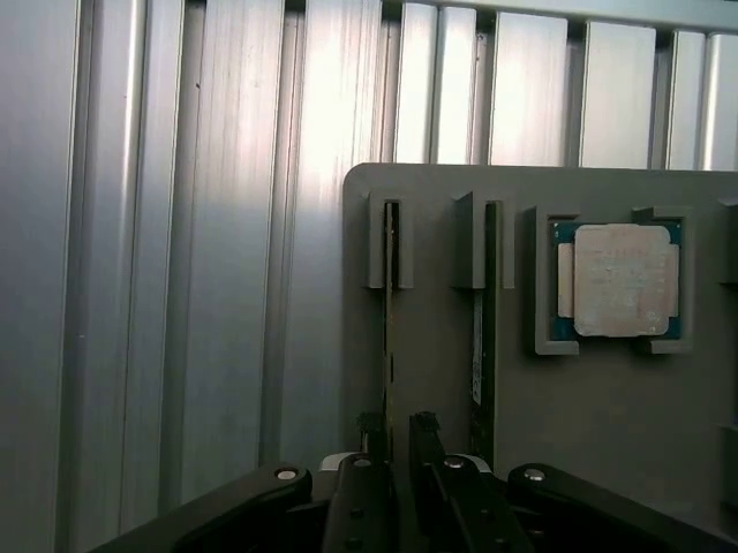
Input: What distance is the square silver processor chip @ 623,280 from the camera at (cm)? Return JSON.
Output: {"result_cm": 17.2}
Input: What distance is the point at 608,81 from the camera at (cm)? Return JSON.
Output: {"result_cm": 19.3}
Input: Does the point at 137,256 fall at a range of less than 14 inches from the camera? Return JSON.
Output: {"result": true}
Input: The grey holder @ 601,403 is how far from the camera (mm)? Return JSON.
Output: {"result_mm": 185}
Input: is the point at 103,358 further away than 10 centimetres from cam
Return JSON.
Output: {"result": true}
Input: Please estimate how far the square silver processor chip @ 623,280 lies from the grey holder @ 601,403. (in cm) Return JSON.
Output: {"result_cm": 5.2}
